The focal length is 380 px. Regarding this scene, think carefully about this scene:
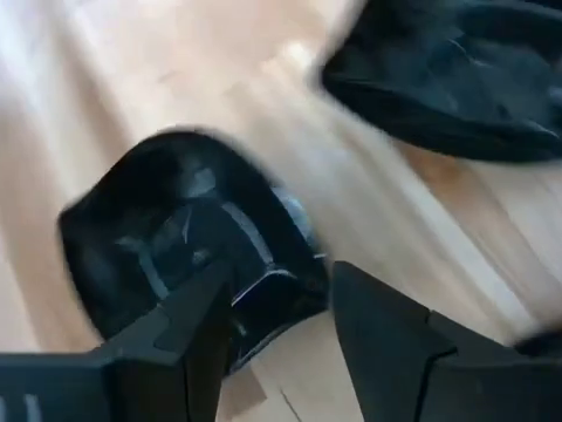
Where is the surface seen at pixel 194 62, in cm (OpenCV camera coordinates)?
(-4.0, -6.9, 17.4)

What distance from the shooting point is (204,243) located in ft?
0.422

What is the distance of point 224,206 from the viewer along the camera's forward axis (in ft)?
0.421

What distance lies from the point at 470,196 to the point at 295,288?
6.7 cm

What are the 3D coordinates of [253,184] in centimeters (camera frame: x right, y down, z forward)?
(-0.9, -0.9, 12.6)

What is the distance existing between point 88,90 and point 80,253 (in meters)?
0.094

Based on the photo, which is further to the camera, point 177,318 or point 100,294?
point 100,294

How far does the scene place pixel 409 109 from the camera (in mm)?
121

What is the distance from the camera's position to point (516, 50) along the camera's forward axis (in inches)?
4.91

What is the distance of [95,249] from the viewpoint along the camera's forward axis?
14.0cm

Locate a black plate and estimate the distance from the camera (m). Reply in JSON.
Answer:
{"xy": [187, 253], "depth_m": 0.130}

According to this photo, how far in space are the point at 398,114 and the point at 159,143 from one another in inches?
3.20

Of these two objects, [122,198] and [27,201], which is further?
[27,201]

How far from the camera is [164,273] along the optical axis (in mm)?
133

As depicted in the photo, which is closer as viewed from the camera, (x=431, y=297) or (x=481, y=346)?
(x=481, y=346)

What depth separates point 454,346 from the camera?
6.3cm

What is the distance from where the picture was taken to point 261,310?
0.119 meters

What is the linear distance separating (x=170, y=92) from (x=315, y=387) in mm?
139
